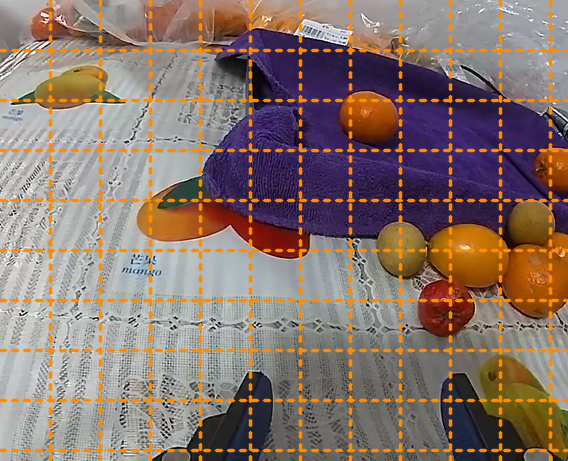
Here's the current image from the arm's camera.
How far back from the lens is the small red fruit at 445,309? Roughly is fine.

151 millimeters.

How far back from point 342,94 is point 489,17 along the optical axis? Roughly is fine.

110 millimeters.

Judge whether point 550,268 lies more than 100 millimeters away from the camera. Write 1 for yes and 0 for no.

1

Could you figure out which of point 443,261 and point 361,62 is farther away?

Point 361,62.

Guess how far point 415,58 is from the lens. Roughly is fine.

407 millimeters.

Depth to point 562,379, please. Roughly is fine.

152 millimeters.

